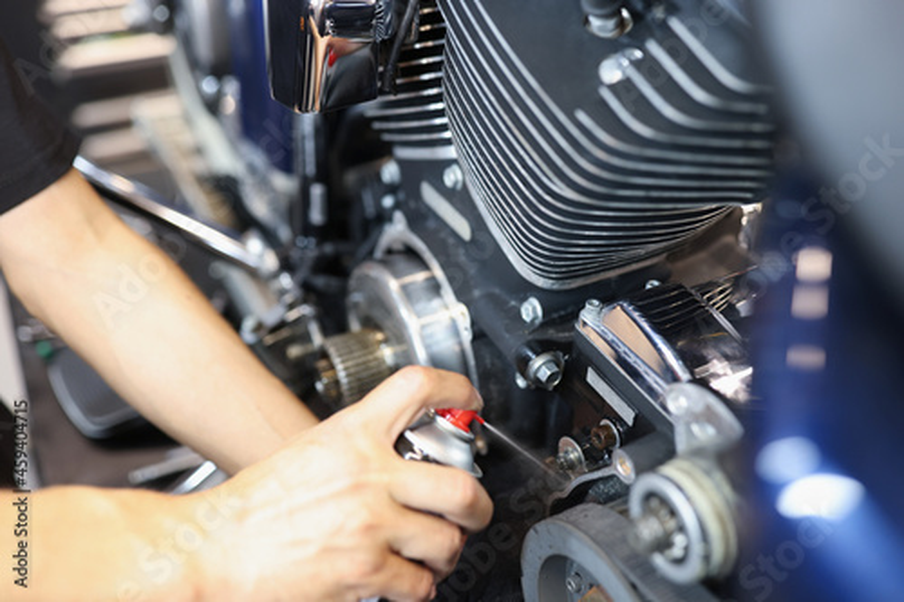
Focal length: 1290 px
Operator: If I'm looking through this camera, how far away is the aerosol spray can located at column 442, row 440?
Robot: 35.5 inches
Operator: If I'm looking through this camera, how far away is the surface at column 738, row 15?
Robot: 30.5 inches
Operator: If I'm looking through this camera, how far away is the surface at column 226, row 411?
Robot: 41.8 inches
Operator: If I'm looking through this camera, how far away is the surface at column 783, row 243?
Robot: 31.4 inches
